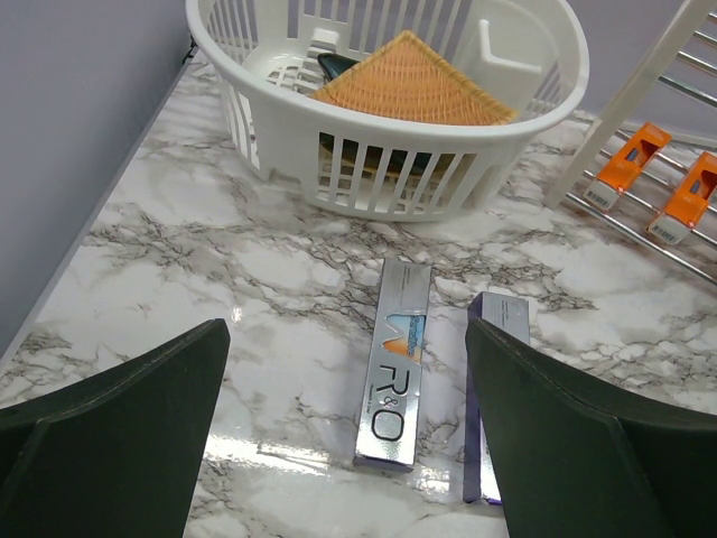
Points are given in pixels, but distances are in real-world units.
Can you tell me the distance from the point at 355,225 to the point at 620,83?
0.473m

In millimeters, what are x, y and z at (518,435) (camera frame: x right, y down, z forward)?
(36, 37, 100)

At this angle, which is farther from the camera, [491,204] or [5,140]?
[491,204]

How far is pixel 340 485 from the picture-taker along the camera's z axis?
0.357 metres

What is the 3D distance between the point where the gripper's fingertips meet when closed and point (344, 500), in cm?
26.1

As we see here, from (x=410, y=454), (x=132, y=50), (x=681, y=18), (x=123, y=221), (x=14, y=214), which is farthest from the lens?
(x=132, y=50)

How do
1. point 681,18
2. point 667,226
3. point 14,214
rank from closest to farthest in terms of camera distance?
point 681,18, point 14,214, point 667,226

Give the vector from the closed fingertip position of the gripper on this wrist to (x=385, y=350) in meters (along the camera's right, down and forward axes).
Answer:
(0.028, 0.047, 0.231)

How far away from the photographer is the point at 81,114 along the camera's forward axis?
0.458m

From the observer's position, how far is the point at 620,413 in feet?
0.227

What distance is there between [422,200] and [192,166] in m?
0.270

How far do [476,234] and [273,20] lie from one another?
39.1cm

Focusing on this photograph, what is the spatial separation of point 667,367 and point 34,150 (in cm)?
66.5

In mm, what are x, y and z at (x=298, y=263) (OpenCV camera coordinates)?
(-66, -11, 460)

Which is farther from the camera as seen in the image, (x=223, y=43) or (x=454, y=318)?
(x=223, y=43)

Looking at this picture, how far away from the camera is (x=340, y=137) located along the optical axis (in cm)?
37.7

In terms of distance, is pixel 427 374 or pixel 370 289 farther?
pixel 370 289

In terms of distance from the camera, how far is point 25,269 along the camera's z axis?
0.415m

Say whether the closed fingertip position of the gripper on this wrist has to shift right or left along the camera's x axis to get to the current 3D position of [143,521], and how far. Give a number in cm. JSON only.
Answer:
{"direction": "left", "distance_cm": 4.1}

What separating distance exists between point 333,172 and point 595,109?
49.6 cm

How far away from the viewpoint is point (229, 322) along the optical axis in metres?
0.417

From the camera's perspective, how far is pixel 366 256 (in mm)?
477

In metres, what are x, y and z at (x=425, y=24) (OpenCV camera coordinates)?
(0.085, -0.334, 0.582)

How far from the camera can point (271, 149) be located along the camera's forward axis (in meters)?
0.437

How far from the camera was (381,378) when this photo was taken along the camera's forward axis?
36.7 cm

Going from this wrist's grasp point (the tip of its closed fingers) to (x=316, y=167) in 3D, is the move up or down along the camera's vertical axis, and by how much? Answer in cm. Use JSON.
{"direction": "up", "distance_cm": 12.4}

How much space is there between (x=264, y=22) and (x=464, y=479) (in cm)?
58.6
